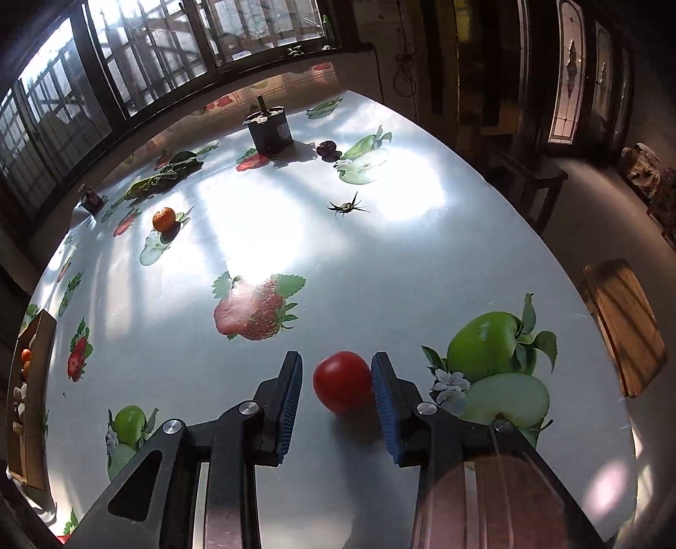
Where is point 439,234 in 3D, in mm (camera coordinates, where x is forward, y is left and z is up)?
(170, -75, 40)

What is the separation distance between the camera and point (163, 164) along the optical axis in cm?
47.7

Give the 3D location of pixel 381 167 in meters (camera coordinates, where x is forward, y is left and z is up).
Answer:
(0.235, -0.047, 0.124)

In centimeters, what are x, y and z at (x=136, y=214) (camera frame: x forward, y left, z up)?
(34.2, 34.5, 13.5)

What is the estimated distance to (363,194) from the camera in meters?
0.228

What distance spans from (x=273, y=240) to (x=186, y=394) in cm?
14.3

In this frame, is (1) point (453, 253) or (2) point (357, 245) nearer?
(1) point (453, 253)

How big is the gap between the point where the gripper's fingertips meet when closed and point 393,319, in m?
0.047

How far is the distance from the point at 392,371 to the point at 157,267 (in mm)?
264

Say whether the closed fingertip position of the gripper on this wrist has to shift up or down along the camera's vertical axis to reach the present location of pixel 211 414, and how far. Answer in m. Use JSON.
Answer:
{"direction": "down", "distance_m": 0.042}

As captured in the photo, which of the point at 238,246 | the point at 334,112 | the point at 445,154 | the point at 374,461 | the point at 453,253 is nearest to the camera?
the point at 374,461

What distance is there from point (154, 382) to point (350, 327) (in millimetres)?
158

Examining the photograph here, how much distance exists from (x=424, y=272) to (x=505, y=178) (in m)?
1.123

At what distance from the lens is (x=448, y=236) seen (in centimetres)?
16.5

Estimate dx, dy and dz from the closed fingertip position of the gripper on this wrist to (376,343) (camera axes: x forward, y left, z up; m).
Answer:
(0.018, -0.024, 0.006)

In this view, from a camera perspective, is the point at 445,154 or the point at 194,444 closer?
the point at 194,444

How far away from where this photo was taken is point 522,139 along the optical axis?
0.907m

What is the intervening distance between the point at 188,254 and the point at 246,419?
0.218 m

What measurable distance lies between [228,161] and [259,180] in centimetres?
12.6

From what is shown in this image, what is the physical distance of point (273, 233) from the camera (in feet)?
0.730

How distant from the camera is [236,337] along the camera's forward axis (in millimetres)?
169

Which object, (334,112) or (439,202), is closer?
(439,202)

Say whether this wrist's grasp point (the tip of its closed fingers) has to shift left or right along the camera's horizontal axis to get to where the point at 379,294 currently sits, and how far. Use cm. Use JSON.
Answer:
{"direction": "right", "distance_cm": 2.9}

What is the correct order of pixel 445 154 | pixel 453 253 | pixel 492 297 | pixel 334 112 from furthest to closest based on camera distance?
1. pixel 334 112
2. pixel 445 154
3. pixel 453 253
4. pixel 492 297

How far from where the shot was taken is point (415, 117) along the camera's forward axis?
3.761ft

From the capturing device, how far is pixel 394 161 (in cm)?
22.6

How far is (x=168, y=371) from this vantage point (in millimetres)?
163
